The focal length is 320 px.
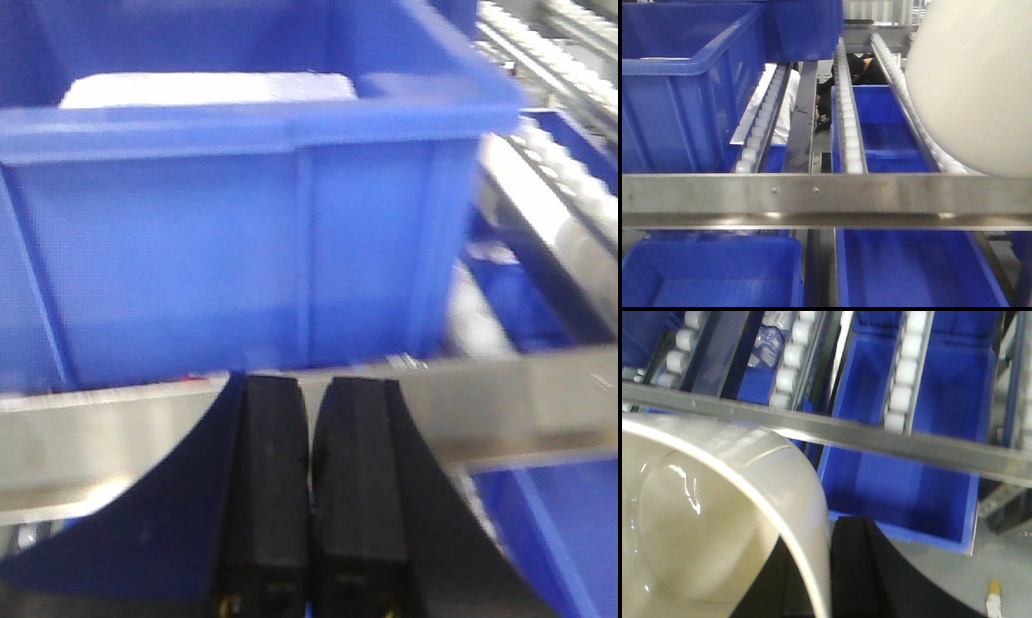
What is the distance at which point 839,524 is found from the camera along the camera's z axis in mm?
105

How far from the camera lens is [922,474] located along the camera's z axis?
892 millimetres

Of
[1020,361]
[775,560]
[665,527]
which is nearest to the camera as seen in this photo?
[775,560]

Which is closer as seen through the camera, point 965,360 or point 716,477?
point 716,477

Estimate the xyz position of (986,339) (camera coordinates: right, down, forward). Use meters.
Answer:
(0.397, -0.282, 0.799)

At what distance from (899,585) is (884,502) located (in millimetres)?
828

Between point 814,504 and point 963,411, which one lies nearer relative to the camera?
point 814,504

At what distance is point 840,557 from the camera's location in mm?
86

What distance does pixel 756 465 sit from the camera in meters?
0.093

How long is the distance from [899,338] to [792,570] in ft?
1.368

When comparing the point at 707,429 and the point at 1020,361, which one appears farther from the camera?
the point at 1020,361

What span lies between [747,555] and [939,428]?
847 millimetres

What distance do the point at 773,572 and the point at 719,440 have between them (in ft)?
0.136

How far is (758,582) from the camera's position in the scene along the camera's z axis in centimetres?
7.5

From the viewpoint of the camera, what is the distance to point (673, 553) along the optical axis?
0.148 metres

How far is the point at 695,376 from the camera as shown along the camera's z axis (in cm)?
45.4

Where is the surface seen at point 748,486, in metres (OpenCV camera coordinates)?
(-0.020, 0.009, 0.080)

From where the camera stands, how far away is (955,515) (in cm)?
76.4

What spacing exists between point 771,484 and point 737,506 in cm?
6.4

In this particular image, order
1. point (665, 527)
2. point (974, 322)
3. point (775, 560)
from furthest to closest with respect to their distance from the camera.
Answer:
point (974, 322)
point (665, 527)
point (775, 560)

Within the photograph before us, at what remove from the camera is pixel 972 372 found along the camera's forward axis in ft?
2.880

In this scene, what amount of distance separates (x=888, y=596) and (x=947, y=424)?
0.907m

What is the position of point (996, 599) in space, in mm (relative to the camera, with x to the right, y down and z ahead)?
(507, 442, 959)
